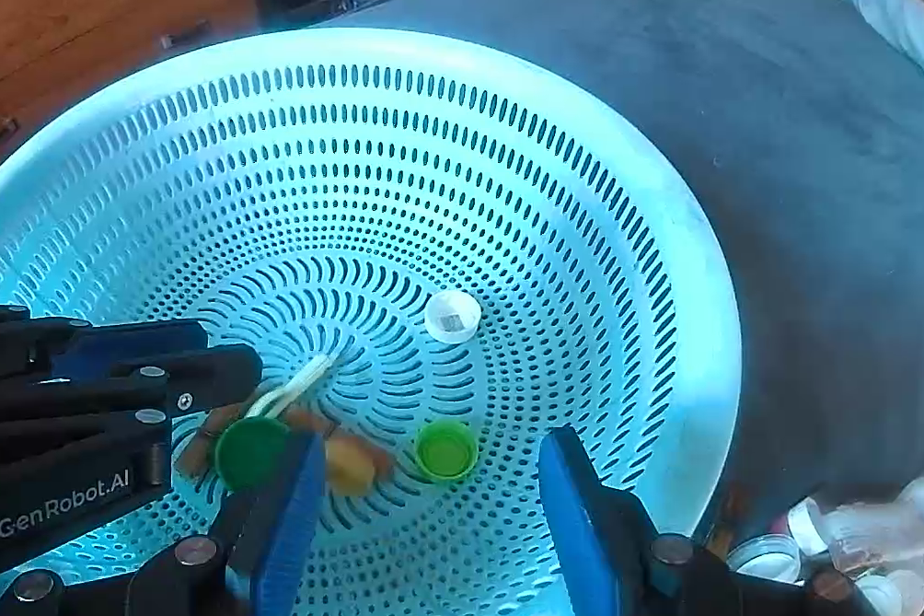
(1) If this shot were printed on clear film and looked at from the back, would the light green cap @ (446,450) appear on the left or right of the dark green cap @ (250,452)?
Solution: left
(2) To blur out the dark green cap @ (250,452) for privacy, which half of the image should I blur, left or right?
Solution: left
